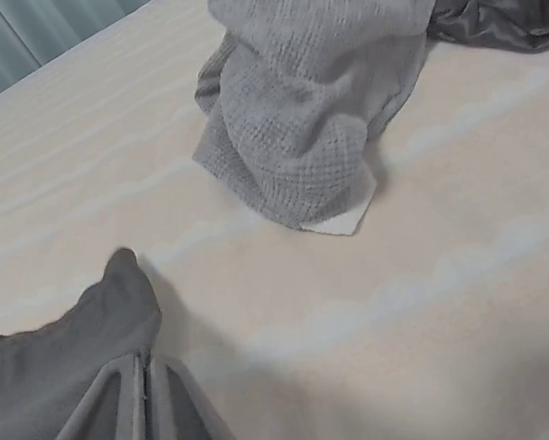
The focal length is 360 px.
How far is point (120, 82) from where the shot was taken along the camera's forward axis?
0.454m

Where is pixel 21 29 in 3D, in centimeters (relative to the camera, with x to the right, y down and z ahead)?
(-94.7, -75.3, 106.6)

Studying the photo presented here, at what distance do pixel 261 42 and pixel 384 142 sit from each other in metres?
0.090

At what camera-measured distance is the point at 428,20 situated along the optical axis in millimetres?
234

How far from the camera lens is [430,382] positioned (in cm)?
12.9

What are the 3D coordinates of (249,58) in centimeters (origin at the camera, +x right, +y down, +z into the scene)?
(-0.9, -8.3, 18.1)

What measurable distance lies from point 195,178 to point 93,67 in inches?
20.53

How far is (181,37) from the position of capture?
0.484 metres

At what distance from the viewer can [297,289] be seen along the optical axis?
16.9 cm

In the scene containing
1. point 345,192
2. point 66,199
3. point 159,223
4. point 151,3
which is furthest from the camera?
point 151,3

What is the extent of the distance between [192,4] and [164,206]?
0.560 m

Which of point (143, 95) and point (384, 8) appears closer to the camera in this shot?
point (384, 8)

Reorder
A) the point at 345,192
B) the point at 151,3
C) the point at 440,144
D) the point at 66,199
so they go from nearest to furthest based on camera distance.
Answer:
the point at 345,192 < the point at 440,144 < the point at 66,199 < the point at 151,3

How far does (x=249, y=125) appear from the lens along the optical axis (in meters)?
0.168

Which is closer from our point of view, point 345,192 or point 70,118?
point 345,192

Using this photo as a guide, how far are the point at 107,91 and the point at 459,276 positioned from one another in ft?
1.535

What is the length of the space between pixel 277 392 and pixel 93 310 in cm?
10.3

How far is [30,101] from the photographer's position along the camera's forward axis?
62.5 cm

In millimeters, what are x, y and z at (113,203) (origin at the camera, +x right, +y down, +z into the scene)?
(-119, -11, 256)

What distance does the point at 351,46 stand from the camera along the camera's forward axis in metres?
0.185

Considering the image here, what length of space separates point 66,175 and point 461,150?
32.5cm

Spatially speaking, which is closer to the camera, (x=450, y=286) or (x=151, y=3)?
(x=450, y=286)

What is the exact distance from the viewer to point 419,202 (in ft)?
0.590
